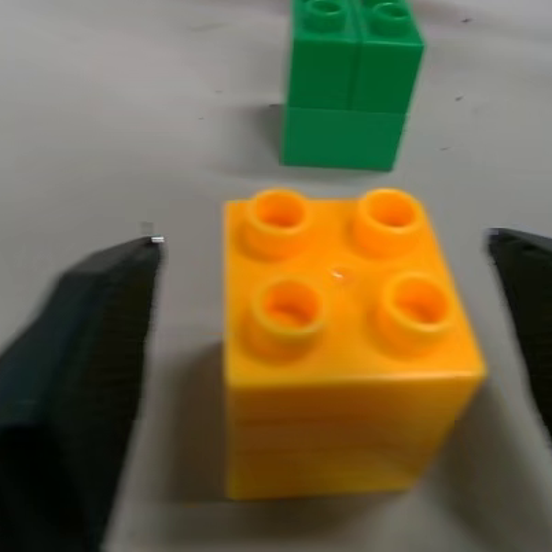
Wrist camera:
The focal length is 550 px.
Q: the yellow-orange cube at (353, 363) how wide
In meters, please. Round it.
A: 0.03
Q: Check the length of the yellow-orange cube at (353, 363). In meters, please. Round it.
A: 0.05
